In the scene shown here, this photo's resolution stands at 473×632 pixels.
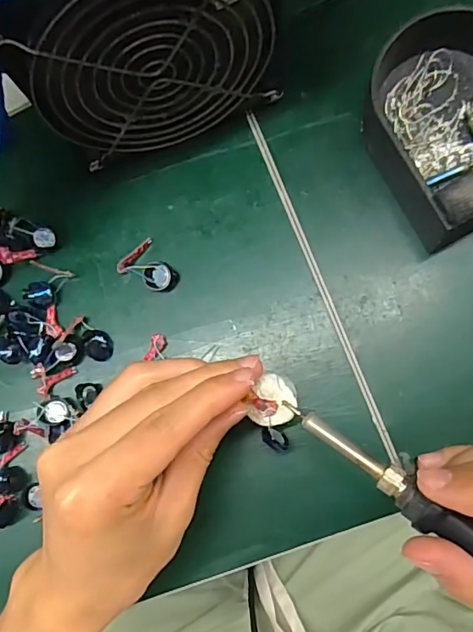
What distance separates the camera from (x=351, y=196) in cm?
29.6

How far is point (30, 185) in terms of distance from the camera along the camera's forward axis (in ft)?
1.053

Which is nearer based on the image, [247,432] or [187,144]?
[247,432]

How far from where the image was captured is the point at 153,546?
21.8cm

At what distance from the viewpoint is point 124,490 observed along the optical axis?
19.1 centimetres

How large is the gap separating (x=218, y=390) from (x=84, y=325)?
4.83 inches

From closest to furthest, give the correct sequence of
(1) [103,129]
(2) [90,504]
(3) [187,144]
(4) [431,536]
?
(2) [90,504]
(4) [431,536]
(1) [103,129]
(3) [187,144]

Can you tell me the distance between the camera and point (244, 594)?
469mm

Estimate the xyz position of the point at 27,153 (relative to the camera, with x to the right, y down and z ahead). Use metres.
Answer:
(-0.127, -0.096, 0.323)

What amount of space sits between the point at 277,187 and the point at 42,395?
0.179m

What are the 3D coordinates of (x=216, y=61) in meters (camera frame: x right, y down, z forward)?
(-0.010, -0.118, 0.262)

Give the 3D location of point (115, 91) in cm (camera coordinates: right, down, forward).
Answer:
(-5.8, -10.4, 25.6)

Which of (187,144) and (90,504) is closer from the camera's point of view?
(90,504)

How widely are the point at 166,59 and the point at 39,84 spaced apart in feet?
0.189

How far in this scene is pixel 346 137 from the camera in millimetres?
301

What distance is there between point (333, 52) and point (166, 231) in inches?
5.25

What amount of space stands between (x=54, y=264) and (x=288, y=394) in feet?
0.519

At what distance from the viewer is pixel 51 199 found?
1.043 ft

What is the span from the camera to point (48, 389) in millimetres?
294

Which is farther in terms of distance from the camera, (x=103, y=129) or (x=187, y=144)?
(x=187, y=144)

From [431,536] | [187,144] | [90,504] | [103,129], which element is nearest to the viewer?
[90,504]

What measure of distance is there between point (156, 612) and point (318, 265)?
0.372m

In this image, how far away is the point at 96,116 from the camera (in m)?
0.267
